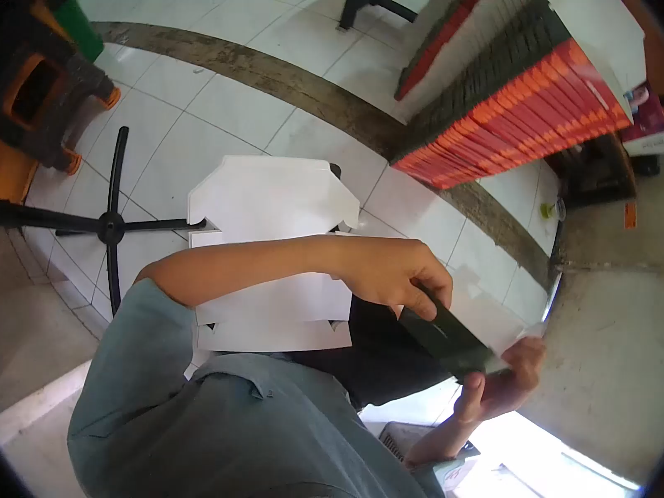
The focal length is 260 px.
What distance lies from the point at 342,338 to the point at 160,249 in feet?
1.54

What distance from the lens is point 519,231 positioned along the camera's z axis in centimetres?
72.3

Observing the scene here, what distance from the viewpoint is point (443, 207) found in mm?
681

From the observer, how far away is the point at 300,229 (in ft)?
1.36

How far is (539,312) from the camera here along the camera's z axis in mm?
758

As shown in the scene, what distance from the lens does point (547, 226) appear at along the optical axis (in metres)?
0.76

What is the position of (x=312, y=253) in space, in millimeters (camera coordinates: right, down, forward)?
(-17, 3, 216)

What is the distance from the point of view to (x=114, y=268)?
0.50 metres

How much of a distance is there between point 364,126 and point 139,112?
27.19 inches

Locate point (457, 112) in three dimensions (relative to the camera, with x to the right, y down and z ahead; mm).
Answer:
(204, -222, 335)

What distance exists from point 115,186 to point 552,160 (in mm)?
1533

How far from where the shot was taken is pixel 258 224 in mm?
389

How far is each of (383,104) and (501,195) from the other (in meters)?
0.57

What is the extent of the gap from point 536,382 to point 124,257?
819 mm

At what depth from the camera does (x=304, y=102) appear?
615 mm

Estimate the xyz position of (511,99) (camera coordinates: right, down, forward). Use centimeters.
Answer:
(23.8, -19.8, 22.9)

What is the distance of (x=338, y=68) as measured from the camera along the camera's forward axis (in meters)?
0.63

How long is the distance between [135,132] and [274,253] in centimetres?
69.5
